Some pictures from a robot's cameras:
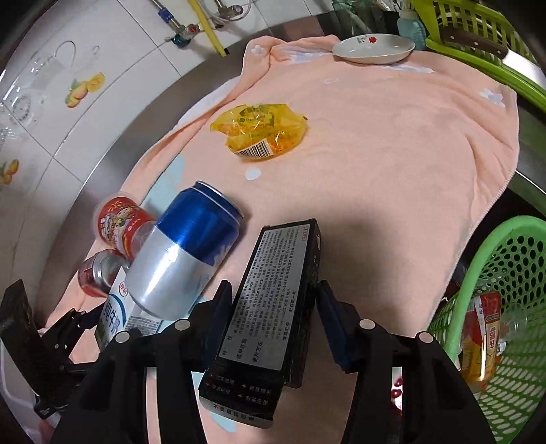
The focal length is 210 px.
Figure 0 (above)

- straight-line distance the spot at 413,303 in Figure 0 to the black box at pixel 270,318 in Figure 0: 94 mm
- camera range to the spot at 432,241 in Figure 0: 120 mm
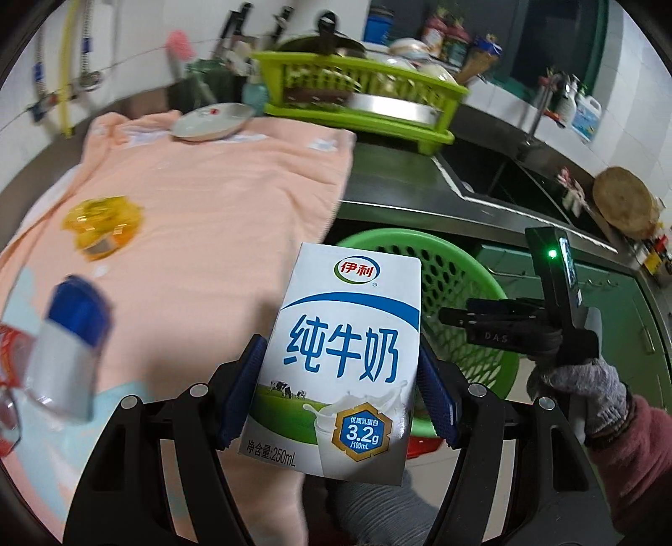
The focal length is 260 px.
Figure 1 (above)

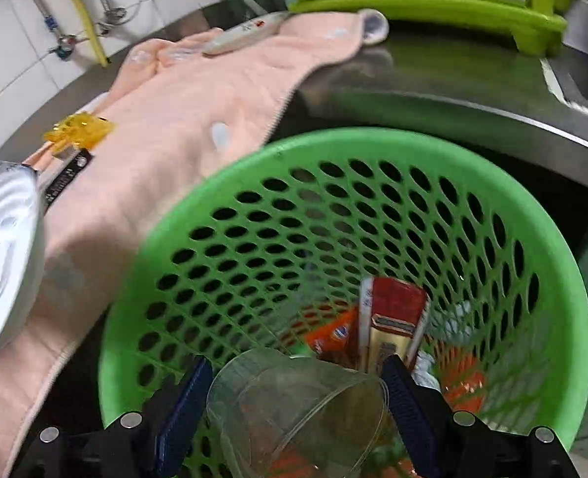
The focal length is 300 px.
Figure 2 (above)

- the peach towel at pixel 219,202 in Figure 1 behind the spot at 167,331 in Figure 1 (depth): 110 mm
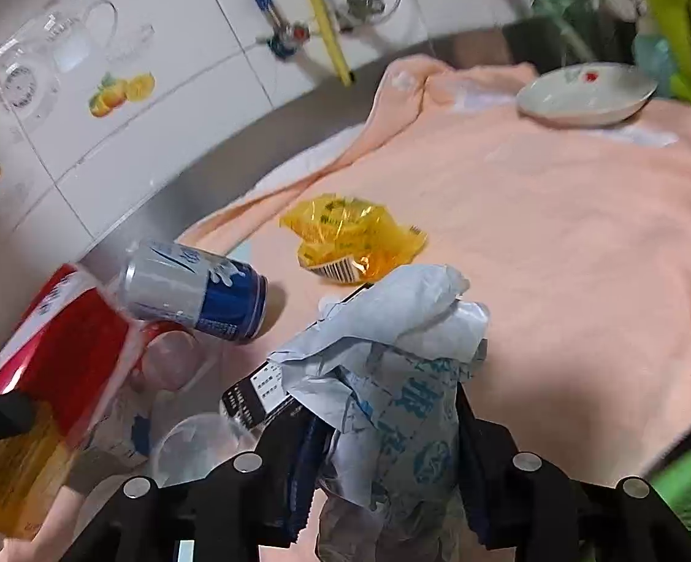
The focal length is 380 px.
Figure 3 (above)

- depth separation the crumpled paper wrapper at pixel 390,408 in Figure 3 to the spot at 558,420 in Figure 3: 59 mm
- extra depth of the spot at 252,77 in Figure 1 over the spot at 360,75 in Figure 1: 70 mm
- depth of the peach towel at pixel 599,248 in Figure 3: 200 mm
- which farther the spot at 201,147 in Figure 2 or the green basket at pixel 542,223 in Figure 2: the spot at 201,147 in Figure 2
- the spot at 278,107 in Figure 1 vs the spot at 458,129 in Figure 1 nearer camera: the spot at 278,107 in Figure 1
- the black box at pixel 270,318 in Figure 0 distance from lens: 99 mm
